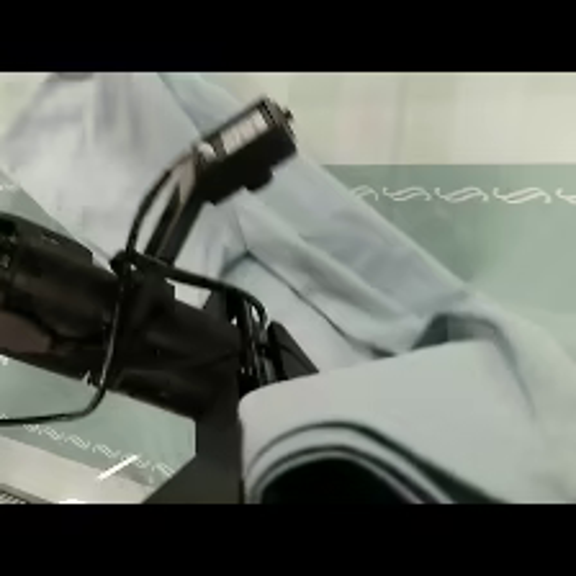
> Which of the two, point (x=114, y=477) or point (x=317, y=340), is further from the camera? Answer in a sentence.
Point (x=114, y=477) is further away.
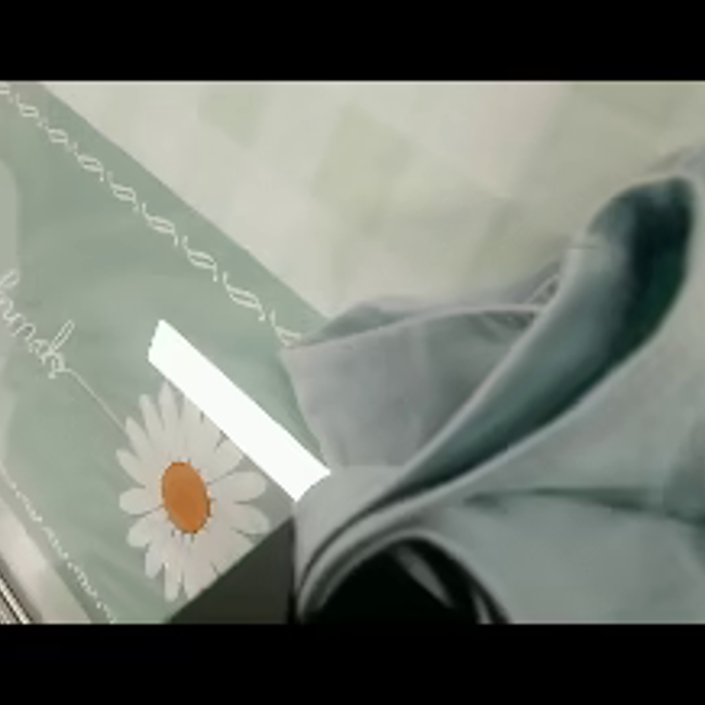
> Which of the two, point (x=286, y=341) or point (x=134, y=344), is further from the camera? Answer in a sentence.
Point (x=134, y=344) is further away.
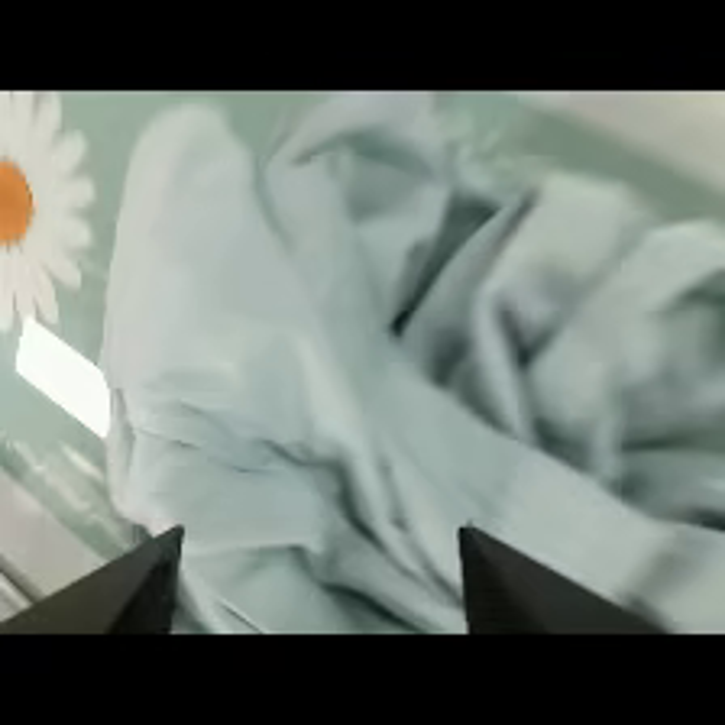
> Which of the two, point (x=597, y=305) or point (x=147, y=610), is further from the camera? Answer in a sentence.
Point (x=597, y=305) is further away.
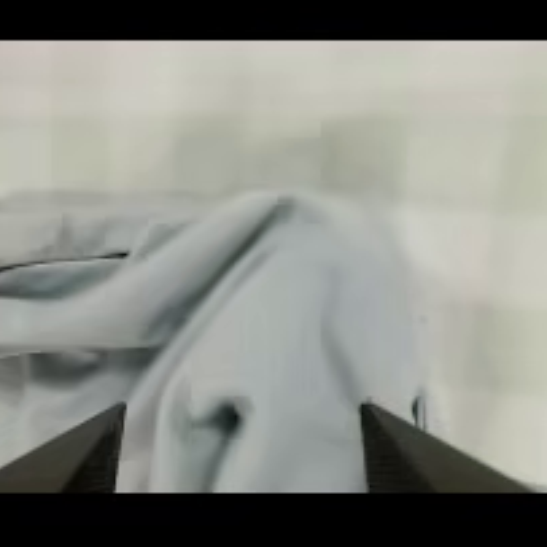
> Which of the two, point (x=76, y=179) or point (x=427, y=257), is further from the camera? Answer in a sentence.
Point (x=76, y=179) is further away.
